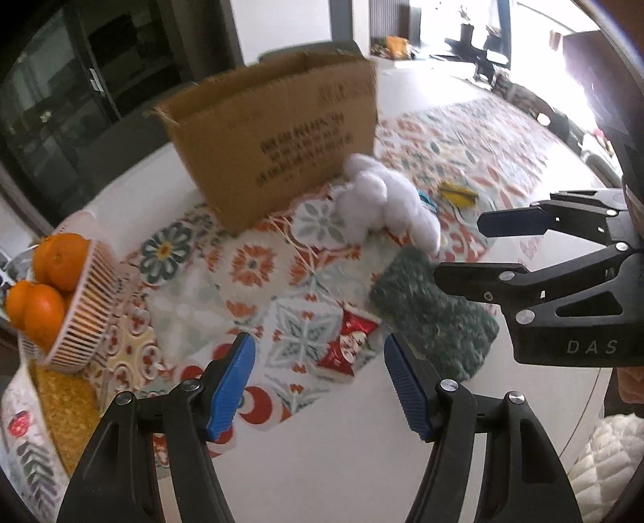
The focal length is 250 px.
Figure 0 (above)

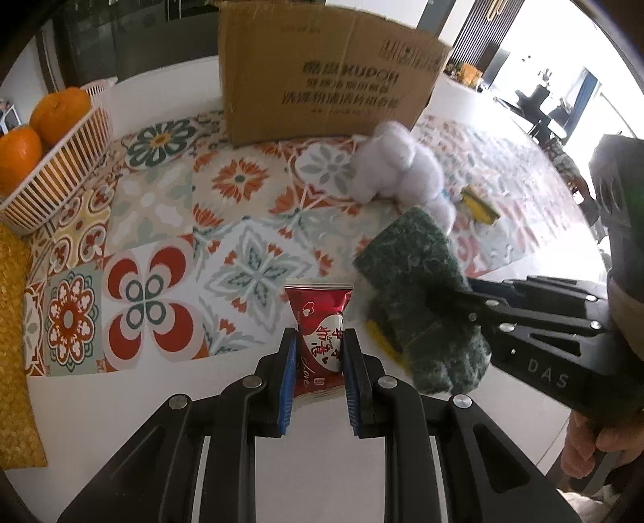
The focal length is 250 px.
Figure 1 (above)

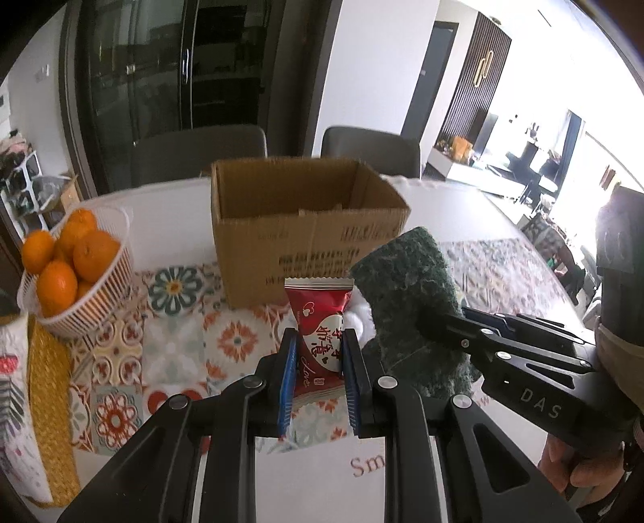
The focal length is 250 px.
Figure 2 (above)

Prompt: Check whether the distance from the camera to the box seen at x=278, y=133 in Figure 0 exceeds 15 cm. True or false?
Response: True

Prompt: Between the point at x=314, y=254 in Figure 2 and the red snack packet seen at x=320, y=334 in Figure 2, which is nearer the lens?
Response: red snack packet seen at x=320, y=334 in Figure 2

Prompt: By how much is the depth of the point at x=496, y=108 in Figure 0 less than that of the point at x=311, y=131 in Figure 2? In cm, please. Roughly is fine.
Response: 82

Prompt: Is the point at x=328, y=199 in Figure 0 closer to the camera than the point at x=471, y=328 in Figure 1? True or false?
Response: False

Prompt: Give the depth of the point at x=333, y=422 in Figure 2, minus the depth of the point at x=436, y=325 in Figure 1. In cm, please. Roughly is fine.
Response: 11

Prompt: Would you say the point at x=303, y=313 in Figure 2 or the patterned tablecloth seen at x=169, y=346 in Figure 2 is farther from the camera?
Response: patterned tablecloth seen at x=169, y=346 in Figure 2

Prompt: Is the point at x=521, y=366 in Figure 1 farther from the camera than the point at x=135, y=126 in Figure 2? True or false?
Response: False

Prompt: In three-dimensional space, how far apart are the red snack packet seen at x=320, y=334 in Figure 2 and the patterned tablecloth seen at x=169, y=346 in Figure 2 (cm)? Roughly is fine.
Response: 27

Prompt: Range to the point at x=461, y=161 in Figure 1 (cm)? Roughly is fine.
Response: 30

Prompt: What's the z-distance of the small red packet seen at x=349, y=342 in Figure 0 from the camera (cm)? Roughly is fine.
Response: 20

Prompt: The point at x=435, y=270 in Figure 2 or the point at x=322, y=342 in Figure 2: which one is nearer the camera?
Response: point at x=322, y=342 in Figure 2

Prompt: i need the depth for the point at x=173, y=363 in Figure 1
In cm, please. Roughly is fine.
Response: 14

